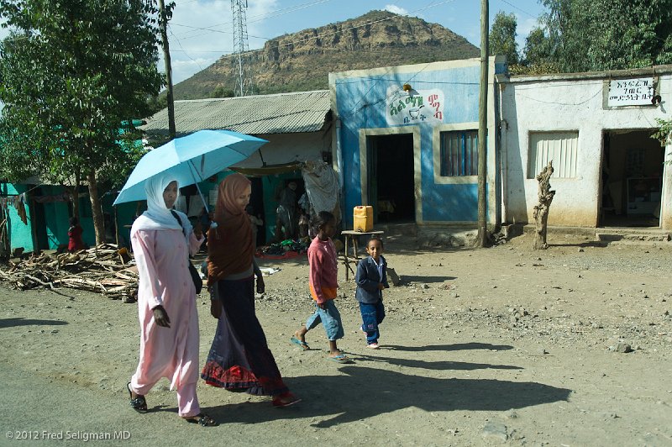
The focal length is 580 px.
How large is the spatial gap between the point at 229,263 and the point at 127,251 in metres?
7.38

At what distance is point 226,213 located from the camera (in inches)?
165

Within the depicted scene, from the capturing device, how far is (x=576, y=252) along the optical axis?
39.2 feet

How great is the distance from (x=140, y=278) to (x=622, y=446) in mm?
3322

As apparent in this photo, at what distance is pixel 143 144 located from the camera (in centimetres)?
1382

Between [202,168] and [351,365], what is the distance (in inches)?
87.7

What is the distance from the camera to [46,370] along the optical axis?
5414 mm

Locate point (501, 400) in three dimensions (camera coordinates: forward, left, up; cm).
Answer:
(437, -125, -134)

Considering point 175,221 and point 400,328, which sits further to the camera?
point 400,328

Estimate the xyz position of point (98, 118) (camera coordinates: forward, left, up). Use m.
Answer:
(12.07, 4.96, 2.20)

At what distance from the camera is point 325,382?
4848 mm

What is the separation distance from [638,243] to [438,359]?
8.39m

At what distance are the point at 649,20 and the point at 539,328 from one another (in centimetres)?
1599

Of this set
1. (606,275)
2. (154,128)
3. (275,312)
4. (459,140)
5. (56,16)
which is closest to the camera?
(275,312)

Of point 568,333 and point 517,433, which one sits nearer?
point 517,433

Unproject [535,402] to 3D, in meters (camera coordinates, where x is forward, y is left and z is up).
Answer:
(4.31, -1.49, -1.33)

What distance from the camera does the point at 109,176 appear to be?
13.1 metres

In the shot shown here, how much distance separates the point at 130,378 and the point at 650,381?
4.41 metres

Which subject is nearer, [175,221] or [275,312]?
[175,221]

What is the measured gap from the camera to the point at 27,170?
1389 centimetres

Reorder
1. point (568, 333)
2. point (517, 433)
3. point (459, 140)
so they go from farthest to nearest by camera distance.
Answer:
1. point (459, 140)
2. point (568, 333)
3. point (517, 433)

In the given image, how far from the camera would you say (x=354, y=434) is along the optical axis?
386cm

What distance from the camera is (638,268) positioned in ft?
33.4
